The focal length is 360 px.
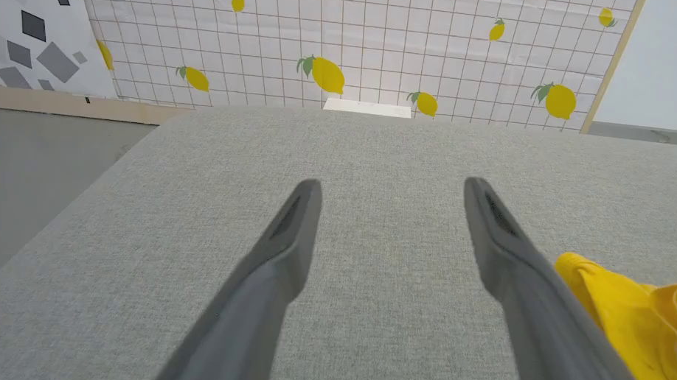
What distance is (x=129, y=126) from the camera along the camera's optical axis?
109.9cm

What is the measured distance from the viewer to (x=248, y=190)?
0.992 ft

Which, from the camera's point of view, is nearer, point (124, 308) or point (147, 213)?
point (124, 308)

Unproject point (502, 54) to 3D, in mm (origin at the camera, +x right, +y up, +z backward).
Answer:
(389, 322, -798)

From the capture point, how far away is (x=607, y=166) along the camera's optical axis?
1.087 feet

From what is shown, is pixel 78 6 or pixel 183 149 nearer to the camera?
pixel 183 149

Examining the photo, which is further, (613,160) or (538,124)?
(538,124)

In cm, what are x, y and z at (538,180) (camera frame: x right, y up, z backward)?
(18.1, 0.9, -30.8)

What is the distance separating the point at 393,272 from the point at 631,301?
0.433 ft

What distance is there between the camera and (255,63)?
0.912m

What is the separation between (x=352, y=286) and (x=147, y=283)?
4.91 inches

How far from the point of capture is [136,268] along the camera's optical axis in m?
0.244

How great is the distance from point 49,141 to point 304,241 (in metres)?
1.247

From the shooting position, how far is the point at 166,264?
0.245m

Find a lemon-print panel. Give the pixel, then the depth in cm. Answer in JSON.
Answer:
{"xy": [363, 7], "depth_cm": 78.3}

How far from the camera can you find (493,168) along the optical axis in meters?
0.324

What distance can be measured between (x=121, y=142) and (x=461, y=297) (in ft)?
3.547

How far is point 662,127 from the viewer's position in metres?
1.009
